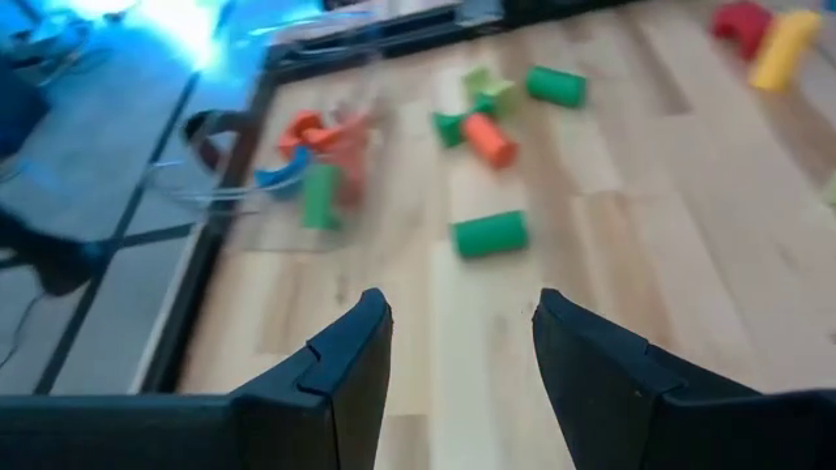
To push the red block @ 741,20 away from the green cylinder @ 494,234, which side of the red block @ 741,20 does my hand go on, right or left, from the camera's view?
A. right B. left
B. left
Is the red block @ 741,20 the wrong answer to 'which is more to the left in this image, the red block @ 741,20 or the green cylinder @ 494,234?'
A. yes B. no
A. yes
